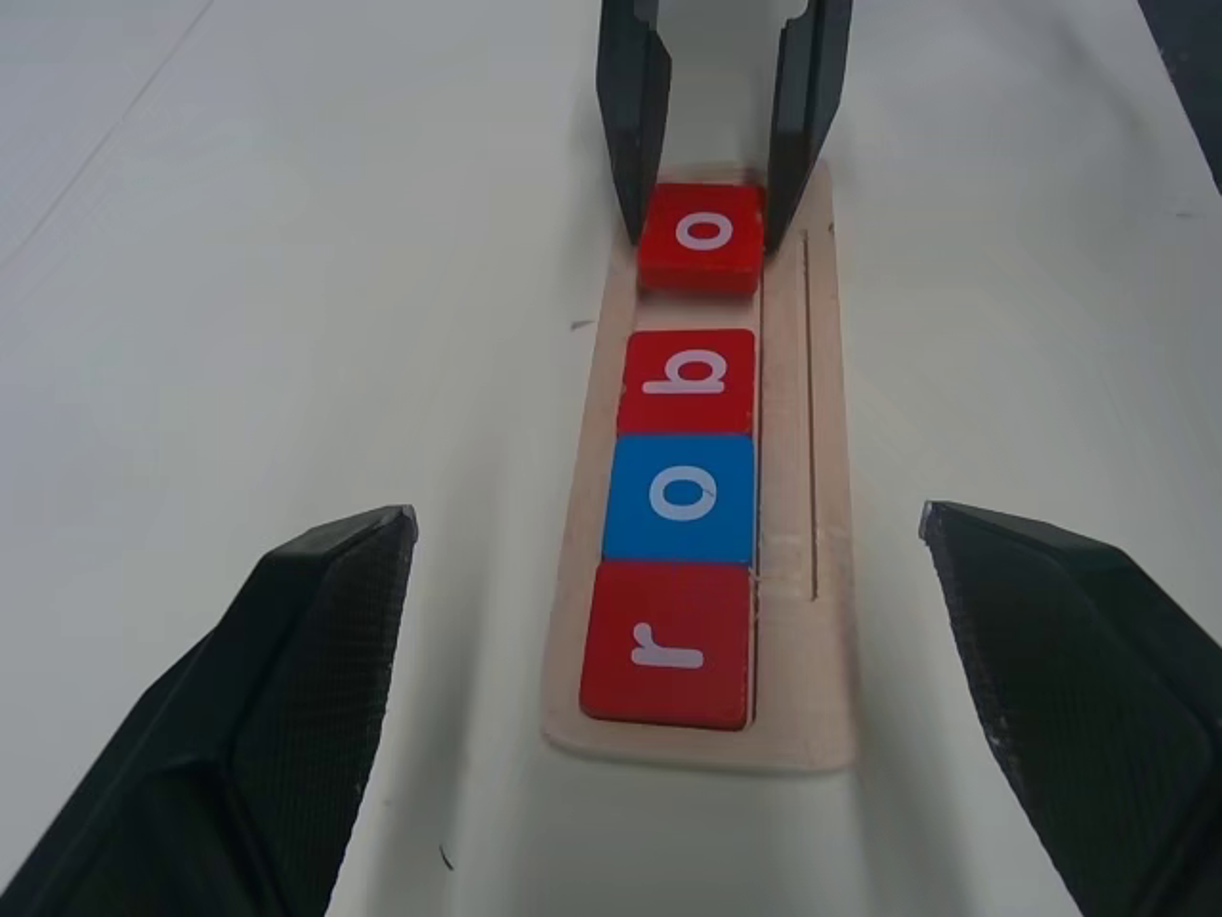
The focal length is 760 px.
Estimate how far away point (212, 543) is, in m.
0.185
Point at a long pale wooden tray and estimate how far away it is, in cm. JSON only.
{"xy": [799, 730], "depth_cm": 13.3}
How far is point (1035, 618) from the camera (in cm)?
7.9
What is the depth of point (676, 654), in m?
0.139
